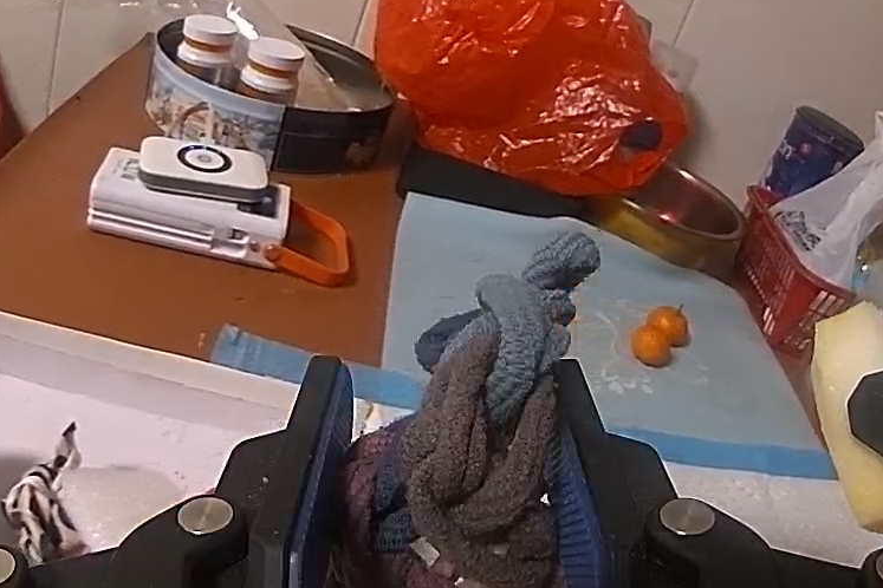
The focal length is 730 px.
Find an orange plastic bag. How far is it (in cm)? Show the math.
Position in the image: (524, 67)
Edge pixels: (418, 135), (630, 10)
Size in the image = √((630 − 418)² + (135 − 10)²) = 246 px
Physical size ≈ 24.4 cm
Distance from the camera = focal length × physical size / size in the image = 730 × 24.4 / 246 = 72.4 cm
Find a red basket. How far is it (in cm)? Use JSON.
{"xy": [787, 296], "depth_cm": 67.2}
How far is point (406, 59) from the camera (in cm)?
68.7
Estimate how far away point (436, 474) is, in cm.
8.9
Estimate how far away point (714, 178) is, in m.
1.002
